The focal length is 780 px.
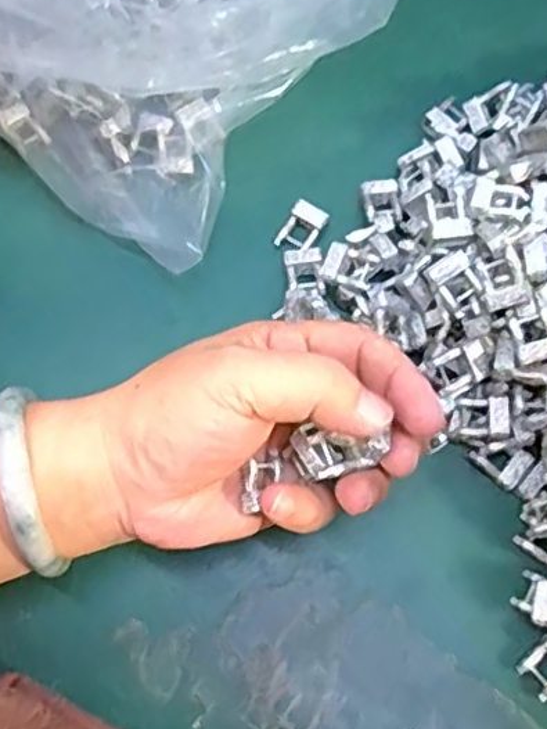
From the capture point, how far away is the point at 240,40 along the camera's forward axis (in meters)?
0.316

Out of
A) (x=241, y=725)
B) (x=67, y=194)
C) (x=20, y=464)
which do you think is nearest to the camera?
(x=20, y=464)

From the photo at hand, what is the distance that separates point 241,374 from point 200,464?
0.032 meters

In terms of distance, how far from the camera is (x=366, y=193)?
352mm

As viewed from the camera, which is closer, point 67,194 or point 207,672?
point 207,672

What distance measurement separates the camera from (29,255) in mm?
355

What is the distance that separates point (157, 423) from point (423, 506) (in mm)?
134

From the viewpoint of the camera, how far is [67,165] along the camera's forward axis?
1.178 ft

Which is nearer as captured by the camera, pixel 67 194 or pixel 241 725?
pixel 241 725

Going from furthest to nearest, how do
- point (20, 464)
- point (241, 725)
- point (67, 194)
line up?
point (67, 194)
point (241, 725)
point (20, 464)

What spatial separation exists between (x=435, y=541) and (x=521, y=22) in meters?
0.259

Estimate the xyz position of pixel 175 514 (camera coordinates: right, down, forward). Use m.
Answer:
(-0.033, 0.050, 0.257)

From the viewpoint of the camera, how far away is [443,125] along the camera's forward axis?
1.171 feet

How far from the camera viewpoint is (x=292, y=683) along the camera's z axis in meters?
0.298

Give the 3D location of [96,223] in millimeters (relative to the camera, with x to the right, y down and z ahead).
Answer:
(-79, -62, 346)

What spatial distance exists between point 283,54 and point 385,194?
0.244ft

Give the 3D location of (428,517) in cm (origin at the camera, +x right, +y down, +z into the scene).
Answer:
(6.4, 6.3, 32.1)

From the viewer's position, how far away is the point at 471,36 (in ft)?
1.292

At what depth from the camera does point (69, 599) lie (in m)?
0.305

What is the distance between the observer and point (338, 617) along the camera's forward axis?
308 millimetres

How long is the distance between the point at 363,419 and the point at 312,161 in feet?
0.555

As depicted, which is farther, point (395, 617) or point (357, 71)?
point (357, 71)
